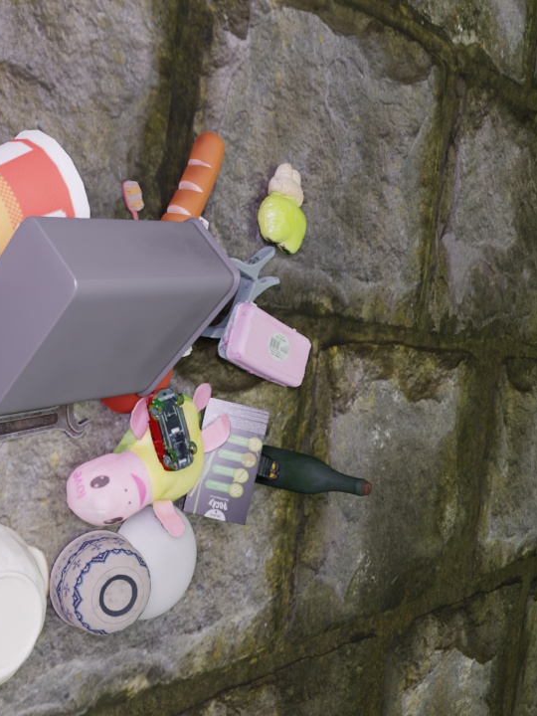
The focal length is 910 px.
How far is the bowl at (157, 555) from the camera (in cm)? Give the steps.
Edge pixels: (151, 507), (151, 619)
Actual span ≈ 13.7 cm
Apparent span = 619 - 507 = 112 px
Depth = focal length * actual span / apparent span = 910 * 13.7 / 112 = 111.3 cm
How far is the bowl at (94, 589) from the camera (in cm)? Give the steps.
Edge pixels: (99, 530), (99, 634)
Actual span ≈ 11.7 cm
Apparent span = 634 - 530 = 104 px
Depth = focal length * actual span / apparent span = 910 * 11.7 / 104 = 102.4 cm
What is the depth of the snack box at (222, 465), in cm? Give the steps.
Edge pixels: (240, 404), (212, 519)
Actual span ≈ 15.0 cm
Apparent span = sqrt((240 - 212)^2 + (519 - 404)^2) = 118 px
Depth = focal length * actual span / apparent span = 910 * 15.0 / 118 = 115.7 cm
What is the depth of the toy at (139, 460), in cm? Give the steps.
Edge pixels: (168, 388), (102, 528)
Actual span ≈ 17.8 cm
Apparent span = sqrt((168 - 102)^2 + (528 - 388)^2) = 155 px
Depth = focal length * actual span / apparent span = 910 * 17.8 / 155 = 104.5 cm
